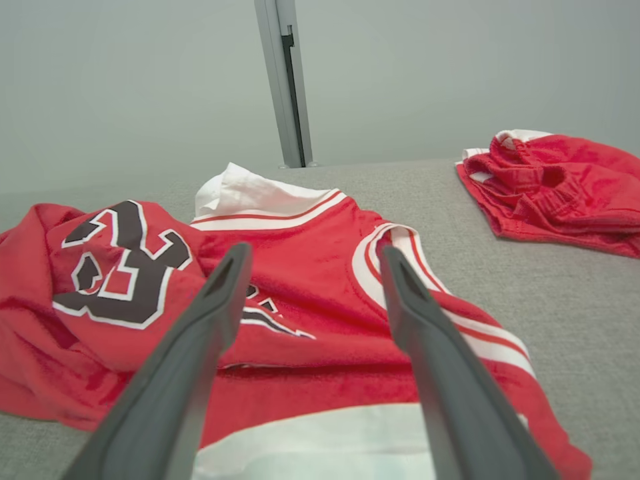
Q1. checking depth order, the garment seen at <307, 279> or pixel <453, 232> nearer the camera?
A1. The garment seen at <307, 279>

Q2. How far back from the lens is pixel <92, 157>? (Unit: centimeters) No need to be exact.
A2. 72 cm

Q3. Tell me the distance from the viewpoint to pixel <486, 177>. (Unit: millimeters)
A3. 302 mm

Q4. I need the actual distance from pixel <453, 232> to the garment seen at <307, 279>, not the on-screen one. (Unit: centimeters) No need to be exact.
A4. 13 cm

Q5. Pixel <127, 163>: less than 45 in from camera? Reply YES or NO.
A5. YES

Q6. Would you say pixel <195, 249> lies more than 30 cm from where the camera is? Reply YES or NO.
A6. NO

